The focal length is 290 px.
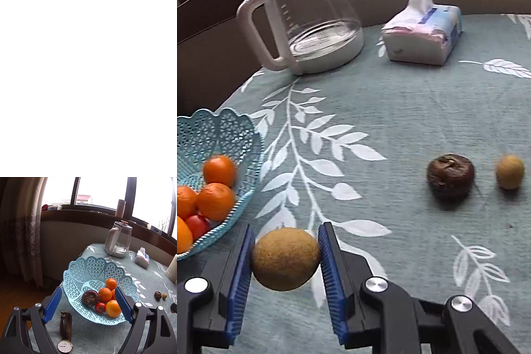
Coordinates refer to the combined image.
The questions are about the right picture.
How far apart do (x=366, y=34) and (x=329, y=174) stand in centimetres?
36.1

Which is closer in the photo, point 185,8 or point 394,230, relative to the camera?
point 394,230

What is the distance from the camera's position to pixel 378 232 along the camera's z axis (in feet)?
0.72

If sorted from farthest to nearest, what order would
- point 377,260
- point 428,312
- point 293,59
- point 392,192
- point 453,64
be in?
point 293,59 > point 453,64 > point 392,192 > point 377,260 > point 428,312

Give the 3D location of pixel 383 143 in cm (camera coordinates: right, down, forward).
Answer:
(3.1, -3.3, 28.5)

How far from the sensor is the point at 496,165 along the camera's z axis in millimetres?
213

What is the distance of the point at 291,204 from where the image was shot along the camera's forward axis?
26.2cm

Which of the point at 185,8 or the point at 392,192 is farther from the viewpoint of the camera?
the point at 185,8

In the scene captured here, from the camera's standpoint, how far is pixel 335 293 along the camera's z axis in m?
0.08

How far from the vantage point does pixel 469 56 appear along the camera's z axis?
0.36 m

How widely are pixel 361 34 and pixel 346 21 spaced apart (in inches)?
2.06

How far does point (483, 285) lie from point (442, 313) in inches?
4.70

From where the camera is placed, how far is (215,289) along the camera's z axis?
0.07 meters

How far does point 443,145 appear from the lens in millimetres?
264

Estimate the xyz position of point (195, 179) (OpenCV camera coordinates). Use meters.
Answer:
(-0.193, 0.006, 0.310)

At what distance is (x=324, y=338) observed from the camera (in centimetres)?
16.9

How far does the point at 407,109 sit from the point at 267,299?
0.24 m
